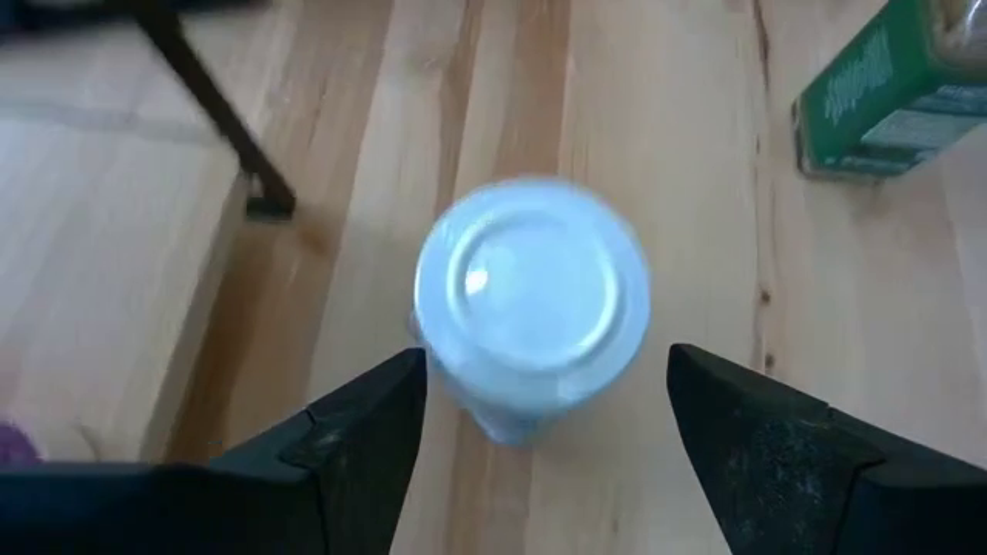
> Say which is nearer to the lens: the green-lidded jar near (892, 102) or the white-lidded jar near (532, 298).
white-lidded jar
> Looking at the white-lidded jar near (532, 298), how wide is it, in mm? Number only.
47
